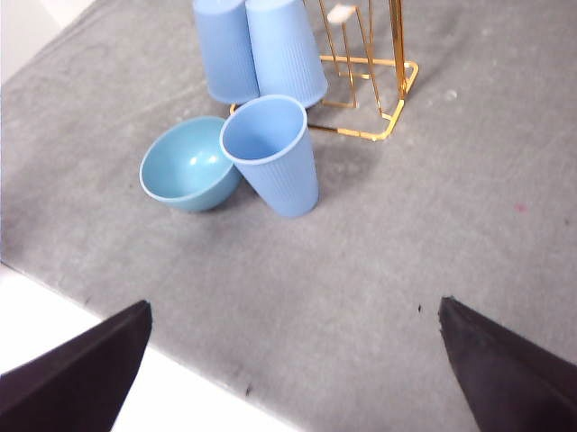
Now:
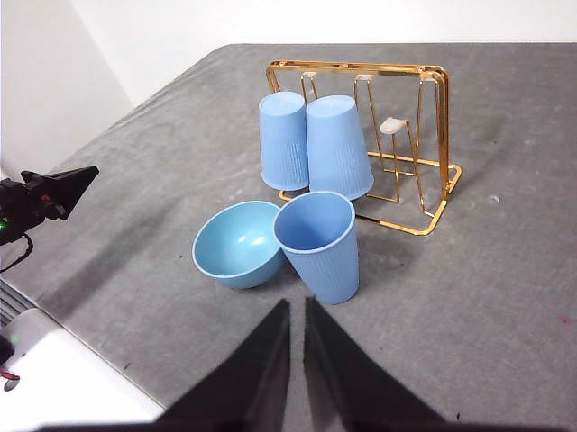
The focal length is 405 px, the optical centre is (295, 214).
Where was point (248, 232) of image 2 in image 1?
[199, 153]
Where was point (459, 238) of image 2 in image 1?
[417, 138]
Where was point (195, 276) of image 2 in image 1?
[148, 205]
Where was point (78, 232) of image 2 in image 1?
[17, 172]
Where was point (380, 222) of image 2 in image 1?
[338, 130]
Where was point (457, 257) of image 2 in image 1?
[415, 158]
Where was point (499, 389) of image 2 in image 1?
[458, 278]
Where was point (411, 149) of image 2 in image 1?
[366, 50]
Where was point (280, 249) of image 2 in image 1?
[233, 165]
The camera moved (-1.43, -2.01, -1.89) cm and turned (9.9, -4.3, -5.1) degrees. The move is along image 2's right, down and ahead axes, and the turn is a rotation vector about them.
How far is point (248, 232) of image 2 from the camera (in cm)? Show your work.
In image 1: (199, 153)
Lens distortion: small
Without the rotation = (199, 153) rotated by (-9.9, 4.3, 5.1) degrees = (234, 217)
Parallax in y = 217 − 232 = -15 px
Pixels from centre = 217 − 214 = 3 px
Depth = (focal length × move down − pixels from centre × move ahead) ÷ parallax = (405 × (-2.01) − 3 × (-1.89)) ÷ (-15) = (-814.05 − (-5.67)) ÷ (-15) = -808.38 ÷ (-15) = 53.9 cm
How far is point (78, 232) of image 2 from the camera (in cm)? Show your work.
In image 1: (17, 172)
Lens distortion: small
Without the rotation = (17, 172) rotated by (-9.9, 4.3, 5.1) degrees = (63, 220)
Parallax in x = 63 − 78 = -15 px
Pixels from centre = 63 − 295 = -232 px
Depth = (focal length × move right − pixels from centre × move ahead) ÷ parallax = (405 × (-1.43) − (-232) × (-1.89)) ÷ (-15) = (-579.15 − 438.48) ÷ (-15) = -1017.63 ÷ (-15) = 67.8 cm
